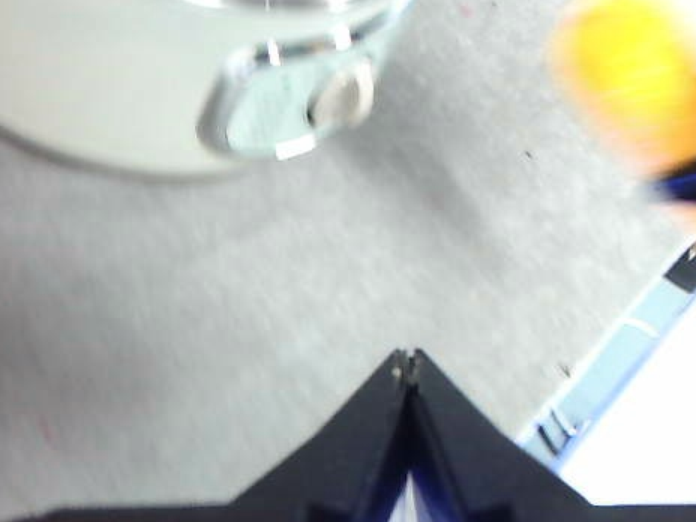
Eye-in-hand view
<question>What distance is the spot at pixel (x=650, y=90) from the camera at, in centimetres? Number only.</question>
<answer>20.9</answer>
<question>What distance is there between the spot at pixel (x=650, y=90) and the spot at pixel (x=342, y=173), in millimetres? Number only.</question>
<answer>221</answer>
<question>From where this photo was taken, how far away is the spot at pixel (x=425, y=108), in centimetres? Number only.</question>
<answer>46.1</answer>
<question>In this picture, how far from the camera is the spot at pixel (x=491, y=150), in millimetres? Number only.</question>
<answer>470</answer>
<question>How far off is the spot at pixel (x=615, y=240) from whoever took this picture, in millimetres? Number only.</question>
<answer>481</answer>
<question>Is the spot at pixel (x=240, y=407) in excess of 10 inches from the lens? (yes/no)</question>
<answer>Yes</answer>
